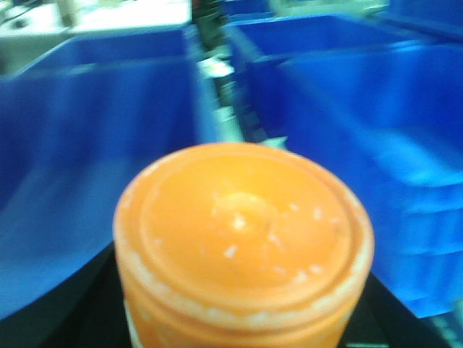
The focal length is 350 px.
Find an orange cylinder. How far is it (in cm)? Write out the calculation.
Location: (243, 243)
Opposite edges: (115, 245), (372, 245)
Span in pixels = 372 - 115 = 257 px
Physical span ≈ 5.7 cm
Depth = focal length × physical span / span in pixels = 350 × 5.7 / 257 = 7.8 cm
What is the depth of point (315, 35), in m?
0.926
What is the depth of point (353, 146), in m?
0.359
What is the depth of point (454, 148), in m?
0.617
